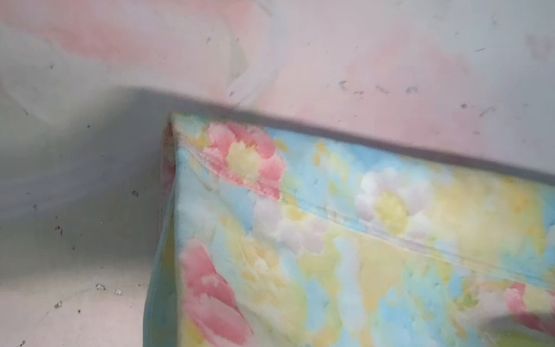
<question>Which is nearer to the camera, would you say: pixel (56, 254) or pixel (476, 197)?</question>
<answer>pixel (56, 254)</answer>
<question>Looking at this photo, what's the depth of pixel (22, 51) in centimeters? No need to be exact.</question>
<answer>roughly 16 centimetres</answer>
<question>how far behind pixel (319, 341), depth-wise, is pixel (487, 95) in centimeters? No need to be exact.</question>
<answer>roughly 12 centimetres</answer>
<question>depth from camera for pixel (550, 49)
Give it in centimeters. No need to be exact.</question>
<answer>roughly 38 centimetres</answer>
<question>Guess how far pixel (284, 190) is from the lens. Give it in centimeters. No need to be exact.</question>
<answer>roughly 21 centimetres</answer>
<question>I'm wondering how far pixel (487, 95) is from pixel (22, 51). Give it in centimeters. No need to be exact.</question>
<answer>roughly 33 centimetres</answer>
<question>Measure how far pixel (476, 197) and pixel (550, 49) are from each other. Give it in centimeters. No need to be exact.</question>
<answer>roughly 19 centimetres</answer>
